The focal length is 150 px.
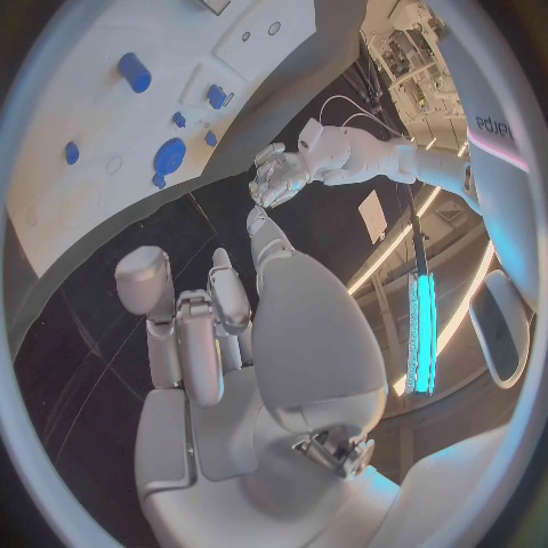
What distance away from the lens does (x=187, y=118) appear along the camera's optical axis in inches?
6.72

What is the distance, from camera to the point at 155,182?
8.18 inches

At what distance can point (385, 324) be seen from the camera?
190.6 cm

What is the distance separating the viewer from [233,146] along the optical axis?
1.282 feet

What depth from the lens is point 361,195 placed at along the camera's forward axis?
3.314 ft

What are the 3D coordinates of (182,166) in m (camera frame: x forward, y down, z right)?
(0.262, -0.180, -0.181)

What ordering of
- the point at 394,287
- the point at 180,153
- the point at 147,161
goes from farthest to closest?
1. the point at 394,287
2. the point at 180,153
3. the point at 147,161

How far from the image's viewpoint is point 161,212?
72.3cm

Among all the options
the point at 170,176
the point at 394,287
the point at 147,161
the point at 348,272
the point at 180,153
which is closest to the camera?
the point at 147,161

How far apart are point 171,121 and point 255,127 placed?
12.22 inches

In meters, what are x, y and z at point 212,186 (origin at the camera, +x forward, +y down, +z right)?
(0.898, -0.451, -0.361)

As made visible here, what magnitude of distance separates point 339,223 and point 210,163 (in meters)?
0.964

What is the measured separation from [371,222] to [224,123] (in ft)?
4.007

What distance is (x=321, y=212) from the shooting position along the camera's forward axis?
1.020 metres

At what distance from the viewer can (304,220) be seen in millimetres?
1026

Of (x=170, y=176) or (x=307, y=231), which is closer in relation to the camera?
(x=170, y=176)

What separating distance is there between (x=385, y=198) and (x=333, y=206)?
21.24 inches

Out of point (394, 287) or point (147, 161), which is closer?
point (147, 161)

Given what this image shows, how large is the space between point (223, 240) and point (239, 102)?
31.91 inches

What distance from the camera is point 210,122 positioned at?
0.224 metres

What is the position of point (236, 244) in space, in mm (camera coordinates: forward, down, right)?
(1009, -155, -213)

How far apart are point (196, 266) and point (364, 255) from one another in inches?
48.59

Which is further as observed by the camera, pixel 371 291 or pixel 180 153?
pixel 371 291
